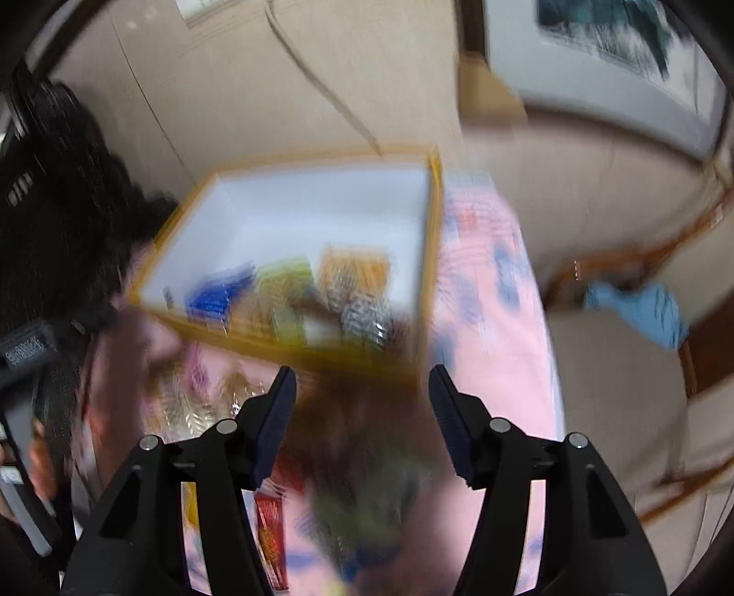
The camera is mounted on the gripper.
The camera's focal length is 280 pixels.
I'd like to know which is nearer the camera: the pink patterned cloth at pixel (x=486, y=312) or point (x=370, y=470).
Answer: point (x=370, y=470)
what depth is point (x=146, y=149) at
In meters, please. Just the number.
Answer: 0.342
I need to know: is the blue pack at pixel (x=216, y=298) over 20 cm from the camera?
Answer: Yes
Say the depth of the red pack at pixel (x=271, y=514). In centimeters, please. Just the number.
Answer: 20.4
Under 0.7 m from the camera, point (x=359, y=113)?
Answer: Yes
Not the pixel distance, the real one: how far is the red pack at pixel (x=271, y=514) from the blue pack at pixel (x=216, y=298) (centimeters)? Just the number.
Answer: 26.1
